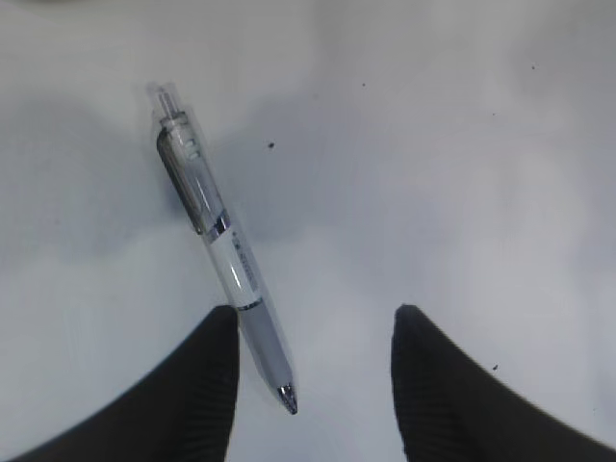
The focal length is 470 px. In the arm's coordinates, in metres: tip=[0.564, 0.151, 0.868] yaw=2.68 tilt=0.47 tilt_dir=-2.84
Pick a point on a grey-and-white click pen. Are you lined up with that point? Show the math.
Grey-and-white click pen: pixel (225, 255)
Where the gripper would land: (247, 281)
Offset right in the image ≈ -0.009 m
Offset up in the image ≈ 0.011 m
Image right, in the arm's axes = (cos(yaw), sin(yaw)) = (cos(2.68), sin(2.68)) = (-0.895, 0.445)
Image up, in the arm's axes = (-sin(yaw), cos(yaw)) = (-0.445, -0.895)
Move = offset right × image right + offset up × image up = -0.009 × (-0.895, 0.445) + 0.011 × (-0.445, -0.895) = (0.003, -0.014) m
New position = tip + move = (0.564, 0.151) + (0.003, -0.014) = (0.567, 0.137) m
Length of the move = √(0.003² + (-0.014)²) = 0.014 m
Lined up (within 0.02 m)? 0.014 < 0.02, so yes
